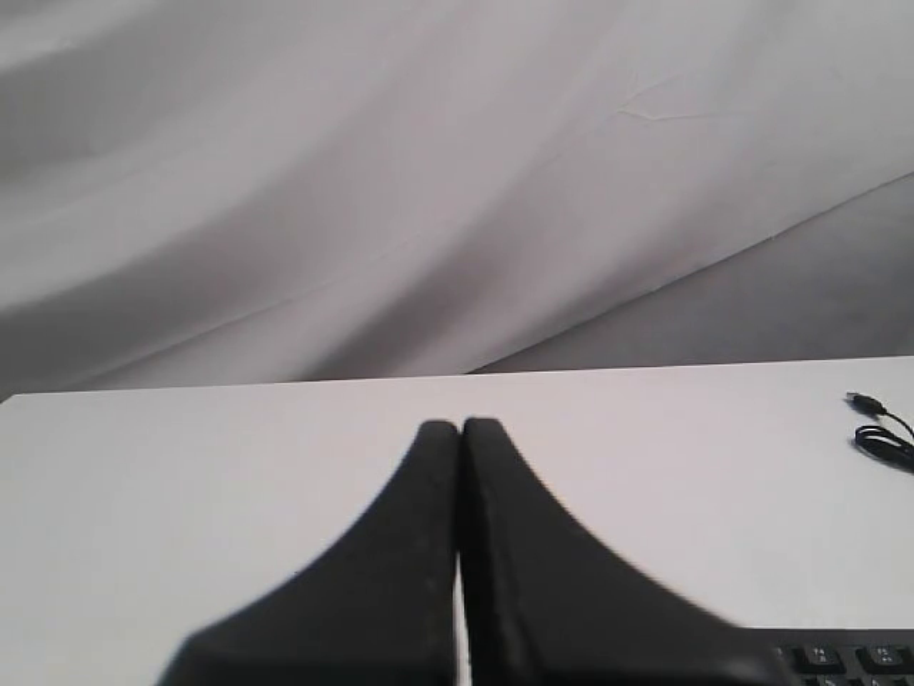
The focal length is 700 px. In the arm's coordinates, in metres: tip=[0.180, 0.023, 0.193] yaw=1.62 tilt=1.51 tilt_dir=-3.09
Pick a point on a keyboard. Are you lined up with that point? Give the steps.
Keyboard: at (857, 660)
Spot straight below the gripper: below the picture
Gap right in the picture: about 0.125 m
Gap up in the picture: about 0.070 m
Picture right, in the arm's axes = (cos(yaw), sin(yaw)) = (cos(1.62), sin(1.62)) = (-0.049, 0.999)
Picture up, in the arm's axes = (-sin(yaw), cos(yaw)) = (-0.999, -0.049)
Move = gap right * picture right + gap up * picture up = 0.125 * (-0.049, 0.999) + 0.070 * (-0.999, -0.049) = (-0.076, 0.121) m
New position = tip + move = (0.180, 0.023) + (-0.076, 0.121) = (0.104, 0.144) m
Distance to move = sqrt((-0.076)^2 + 0.121^2) = 0.143 m
Lined up (within 0.02 m)? 0.143 >= 0.02, so no
